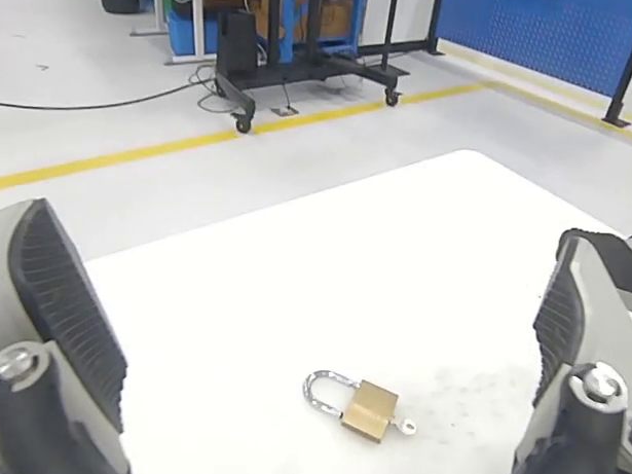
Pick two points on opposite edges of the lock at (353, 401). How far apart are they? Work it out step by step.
Actual size ≈ 9.9 cm
Endpoints: (307, 378), (414, 432)
Size in the image = √((414 - 307)² + (432 - 378)²) = 120 px
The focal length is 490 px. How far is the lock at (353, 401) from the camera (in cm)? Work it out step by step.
Depth = focal length · actual size / size in the image = 490 · 9.9 / 120 = 40.4 cm
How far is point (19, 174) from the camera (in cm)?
186.3
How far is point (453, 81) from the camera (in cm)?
342.2
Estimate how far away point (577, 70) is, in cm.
320.3
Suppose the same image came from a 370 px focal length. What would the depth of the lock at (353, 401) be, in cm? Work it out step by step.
Depth = focal length · actual size / size in the image = 370 · 9.9 / 120 = 30.5 cm
